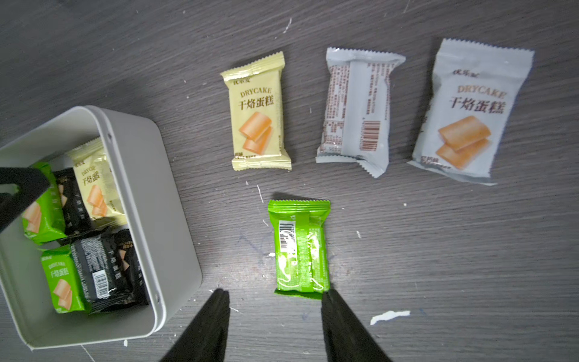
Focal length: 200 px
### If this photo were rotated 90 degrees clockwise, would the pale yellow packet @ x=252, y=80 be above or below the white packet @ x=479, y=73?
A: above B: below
A: above

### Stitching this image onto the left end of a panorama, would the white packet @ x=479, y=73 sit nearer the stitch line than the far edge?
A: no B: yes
B: yes

